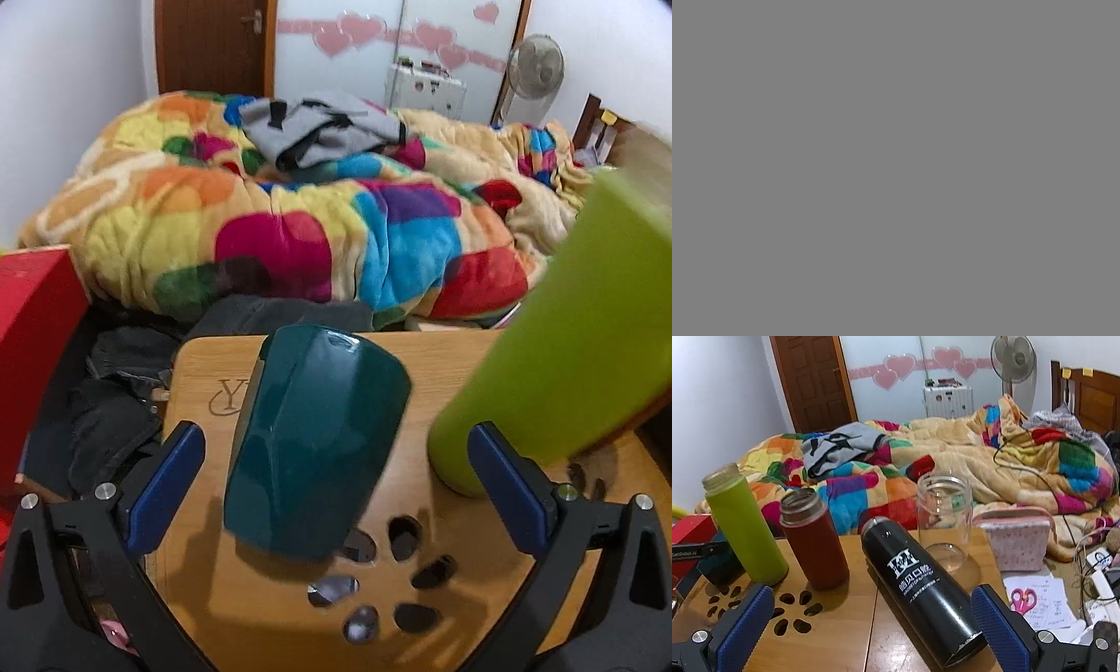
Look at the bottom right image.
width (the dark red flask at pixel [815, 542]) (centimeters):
5.8
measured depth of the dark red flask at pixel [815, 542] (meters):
0.261
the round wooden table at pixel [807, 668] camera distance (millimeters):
210
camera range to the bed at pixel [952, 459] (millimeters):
587
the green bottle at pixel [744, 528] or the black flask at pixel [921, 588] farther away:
green bottle
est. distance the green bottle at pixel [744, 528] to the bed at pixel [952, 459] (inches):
20.6
